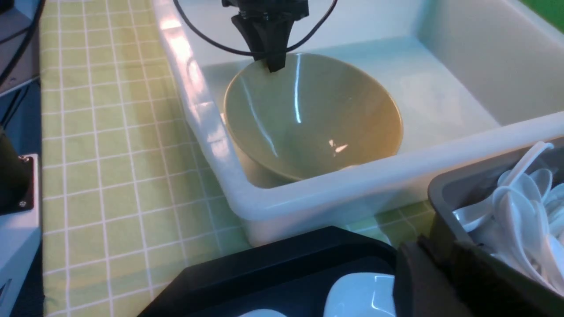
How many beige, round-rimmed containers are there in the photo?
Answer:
There is one beige, round-rimmed container.
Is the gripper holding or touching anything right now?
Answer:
It isn't clear from this view that the gripper is holding anything.
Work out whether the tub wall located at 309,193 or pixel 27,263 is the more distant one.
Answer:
Pixel 27,263 is further.
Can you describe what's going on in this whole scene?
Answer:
A large white bin sits on a surface with a pale yellow-green checked pattern, and a beige item with a rounded rim lies inside it, with a dark device and a black cable above. On the right is a dark grey container holding white plastic-looking items. Along the bottom is a black tray-like container with white items in it, partly hidden by a blurry dark shape.
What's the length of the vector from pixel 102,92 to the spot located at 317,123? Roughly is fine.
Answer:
About 317 mm apart.
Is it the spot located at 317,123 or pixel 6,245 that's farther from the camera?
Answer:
It's the spot located at 317,123.
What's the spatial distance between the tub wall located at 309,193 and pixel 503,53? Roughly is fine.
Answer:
Just about 447 mm.
